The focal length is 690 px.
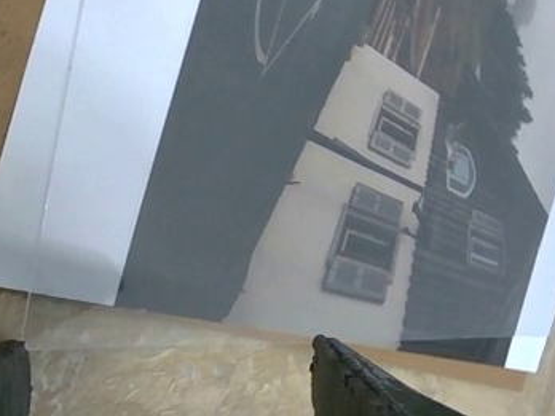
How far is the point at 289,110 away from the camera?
19.0 centimetres

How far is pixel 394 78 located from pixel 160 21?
3.68 inches

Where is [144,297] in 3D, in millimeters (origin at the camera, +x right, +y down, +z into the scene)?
(-32, 21, 163)

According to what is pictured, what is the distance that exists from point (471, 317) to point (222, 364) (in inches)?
5.28

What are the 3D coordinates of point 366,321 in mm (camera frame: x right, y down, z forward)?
(28, 38, 235)

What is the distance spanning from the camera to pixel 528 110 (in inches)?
11.69

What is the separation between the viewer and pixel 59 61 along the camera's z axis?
0.137 meters

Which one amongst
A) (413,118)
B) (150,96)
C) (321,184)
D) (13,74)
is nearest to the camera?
(13,74)

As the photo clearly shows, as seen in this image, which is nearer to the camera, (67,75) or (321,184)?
(67,75)

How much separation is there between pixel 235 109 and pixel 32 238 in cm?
6.2

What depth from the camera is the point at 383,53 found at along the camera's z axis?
0.713 ft

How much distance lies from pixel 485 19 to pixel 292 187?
11.1 centimetres

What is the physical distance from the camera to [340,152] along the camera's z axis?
21.0cm

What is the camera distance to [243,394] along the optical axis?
8.03 inches

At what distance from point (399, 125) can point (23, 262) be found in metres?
0.135

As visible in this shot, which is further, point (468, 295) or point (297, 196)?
point (468, 295)

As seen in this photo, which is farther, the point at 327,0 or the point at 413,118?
the point at 413,118

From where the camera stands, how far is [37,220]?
0.454 ft

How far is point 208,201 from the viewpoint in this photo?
0.173 m

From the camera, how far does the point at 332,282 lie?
21.8 cm

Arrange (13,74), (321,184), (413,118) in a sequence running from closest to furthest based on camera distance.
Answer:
(13,74)
(321,184)
(413,118)

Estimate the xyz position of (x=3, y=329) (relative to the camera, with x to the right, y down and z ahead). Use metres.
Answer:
(-0.059, 0.026, 0.142)

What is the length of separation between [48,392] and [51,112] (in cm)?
6.5
